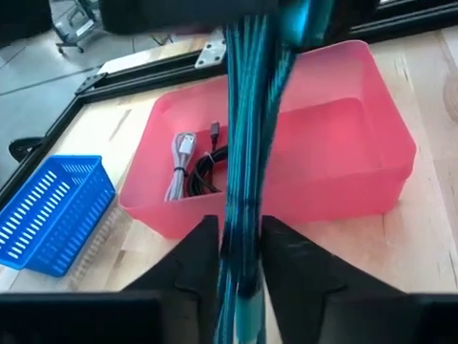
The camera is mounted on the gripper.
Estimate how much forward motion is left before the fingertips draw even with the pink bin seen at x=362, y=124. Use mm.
235 mm
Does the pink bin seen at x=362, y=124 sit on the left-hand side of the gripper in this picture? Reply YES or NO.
NO
